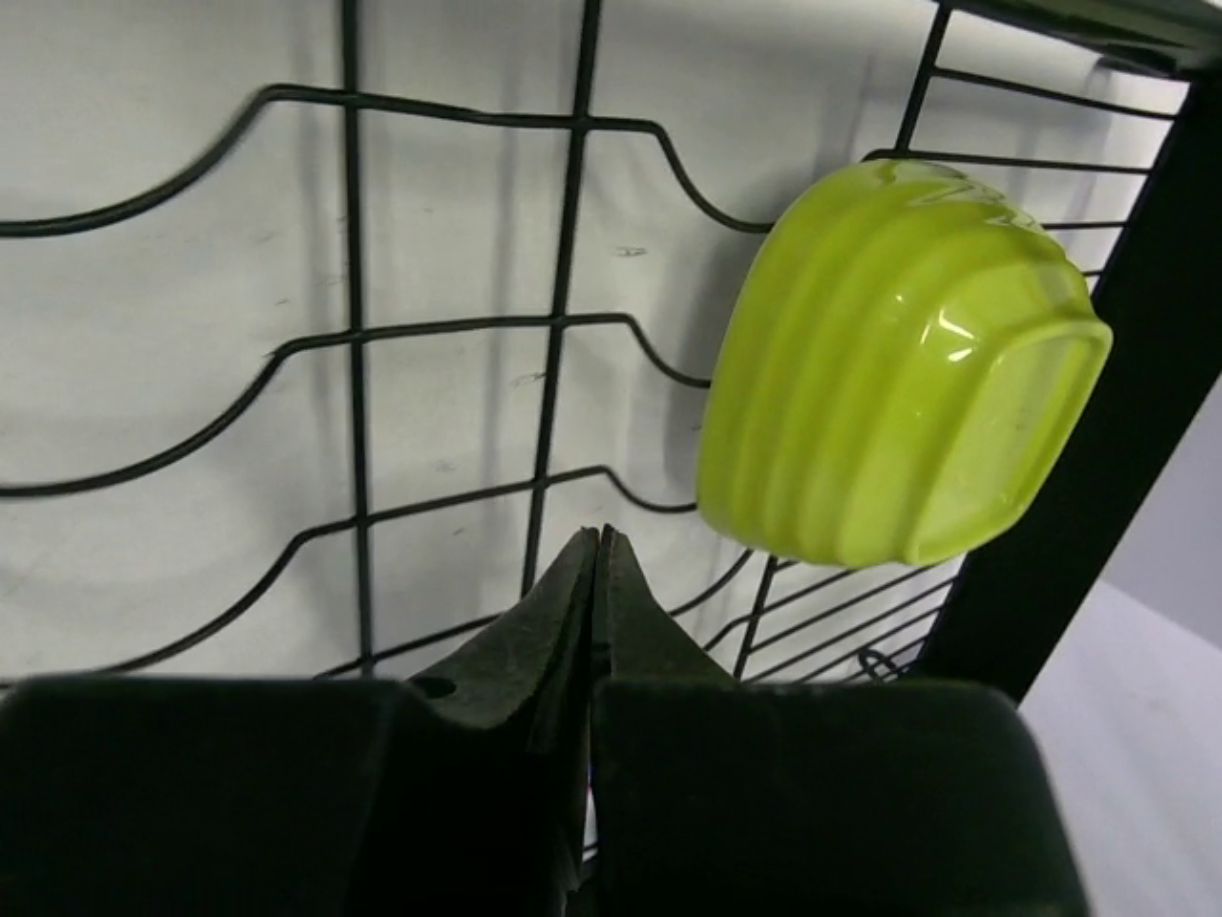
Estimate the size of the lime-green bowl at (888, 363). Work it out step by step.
True span: about 9.4 cm
Edge pixels: (806, 560), (992, 188)
Span in the image = sqrt((992 - 806)^2 + (560 - 188)^2) = 416 px
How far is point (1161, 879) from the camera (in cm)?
33.2
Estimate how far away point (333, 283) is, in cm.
13.6
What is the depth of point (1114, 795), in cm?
36.6
